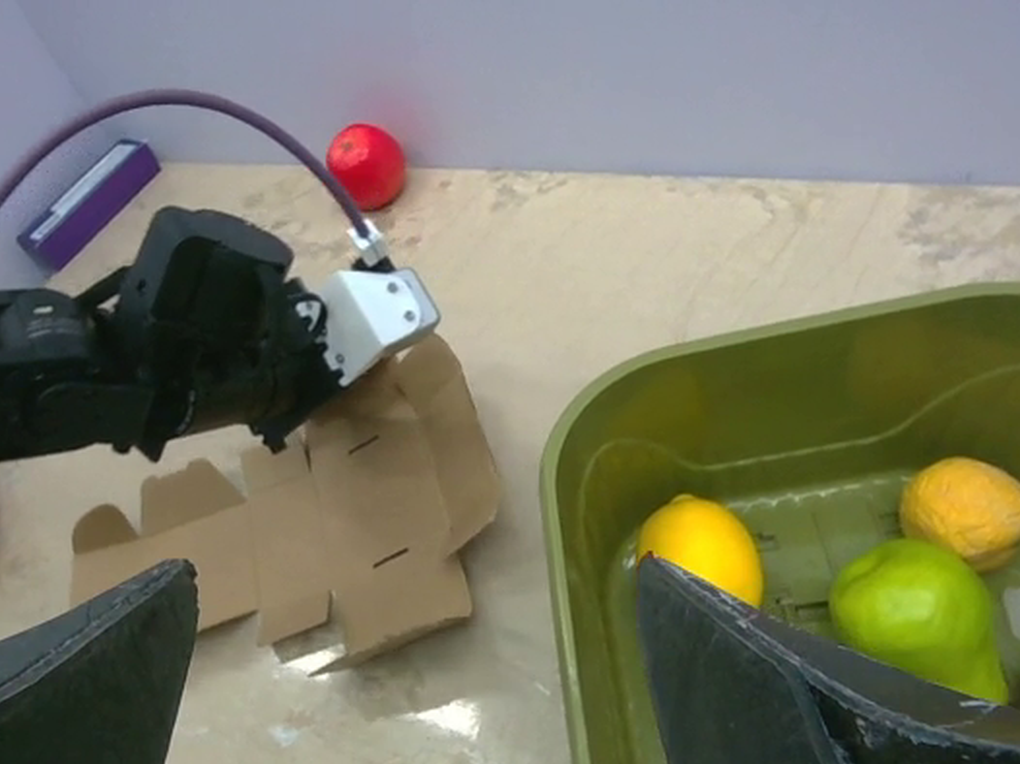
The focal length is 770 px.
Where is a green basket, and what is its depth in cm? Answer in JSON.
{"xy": [607, 582], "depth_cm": 45.9}
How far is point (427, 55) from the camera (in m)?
0.678
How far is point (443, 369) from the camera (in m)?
0.552
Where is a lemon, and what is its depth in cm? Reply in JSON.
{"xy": [710, 547], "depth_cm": 40.4}
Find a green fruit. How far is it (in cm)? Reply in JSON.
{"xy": [918, 611], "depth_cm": 35.4}
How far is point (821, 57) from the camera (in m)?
0.547
